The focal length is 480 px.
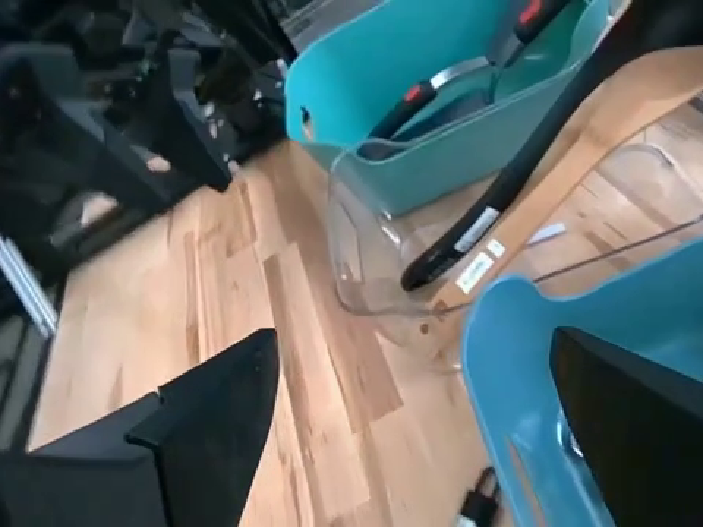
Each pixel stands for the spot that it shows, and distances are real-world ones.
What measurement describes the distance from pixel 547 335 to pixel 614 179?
0.186 m

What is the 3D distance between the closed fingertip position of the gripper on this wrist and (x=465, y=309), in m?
0.230

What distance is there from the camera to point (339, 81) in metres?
0.503

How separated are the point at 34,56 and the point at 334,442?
290mm

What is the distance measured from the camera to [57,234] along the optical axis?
730mm

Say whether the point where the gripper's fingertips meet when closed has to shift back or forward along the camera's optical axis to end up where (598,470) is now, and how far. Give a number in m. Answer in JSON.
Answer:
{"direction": "back", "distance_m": 0.023}

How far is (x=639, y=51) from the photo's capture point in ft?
0.840

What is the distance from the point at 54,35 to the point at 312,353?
281 mm

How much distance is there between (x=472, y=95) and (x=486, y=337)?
310mm

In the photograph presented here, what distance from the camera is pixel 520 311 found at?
0.236 m

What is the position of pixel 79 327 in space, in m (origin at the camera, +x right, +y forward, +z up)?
(-0.347, 0.624, -0.082)

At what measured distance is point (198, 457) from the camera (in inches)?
2.70

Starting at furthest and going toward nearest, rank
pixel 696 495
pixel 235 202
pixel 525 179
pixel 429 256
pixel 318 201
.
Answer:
pixel 235 202
pixel 318 201
pixel 429 256
pixel 525 179
pixel 696 495

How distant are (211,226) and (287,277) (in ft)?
0.603

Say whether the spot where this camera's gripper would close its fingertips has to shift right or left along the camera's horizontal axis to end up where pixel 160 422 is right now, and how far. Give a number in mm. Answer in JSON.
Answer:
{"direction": "left", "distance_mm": 42}

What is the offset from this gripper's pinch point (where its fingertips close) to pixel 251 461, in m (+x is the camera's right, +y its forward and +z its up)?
(-0.035, -0.019, -0.019)

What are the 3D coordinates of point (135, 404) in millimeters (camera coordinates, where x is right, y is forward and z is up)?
(-31, 71, -21)

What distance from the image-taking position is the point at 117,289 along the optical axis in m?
0.636

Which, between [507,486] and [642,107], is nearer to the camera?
[507,486]

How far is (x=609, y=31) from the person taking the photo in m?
0.268

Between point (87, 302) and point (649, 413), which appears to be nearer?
point (649, 413)

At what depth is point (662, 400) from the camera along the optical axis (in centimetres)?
6.8

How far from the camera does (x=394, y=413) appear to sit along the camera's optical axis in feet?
1.123

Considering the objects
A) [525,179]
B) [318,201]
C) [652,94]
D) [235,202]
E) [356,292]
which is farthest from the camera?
[235,202]

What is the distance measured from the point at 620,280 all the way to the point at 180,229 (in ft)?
1.820

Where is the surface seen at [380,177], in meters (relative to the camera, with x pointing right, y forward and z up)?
(0.025, 0.401, 0.073)

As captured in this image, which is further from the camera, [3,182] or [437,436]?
[3,182]
